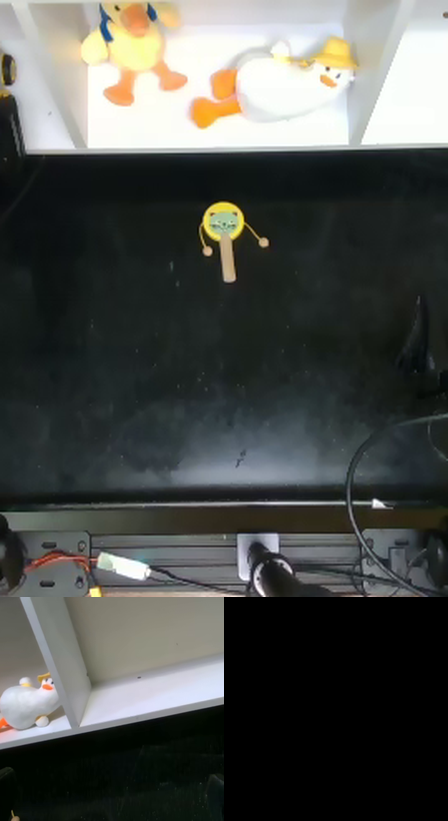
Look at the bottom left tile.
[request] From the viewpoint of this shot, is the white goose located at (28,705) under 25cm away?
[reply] nope
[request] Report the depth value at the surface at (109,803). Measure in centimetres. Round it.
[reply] approximately 29cm
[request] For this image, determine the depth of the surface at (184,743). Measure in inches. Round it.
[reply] approximately 14in
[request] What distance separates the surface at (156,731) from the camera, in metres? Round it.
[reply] approximately 0.40m
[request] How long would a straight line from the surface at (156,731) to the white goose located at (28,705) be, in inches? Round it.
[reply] approximately 9in
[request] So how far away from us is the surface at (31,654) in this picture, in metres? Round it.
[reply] approximately 0.42m
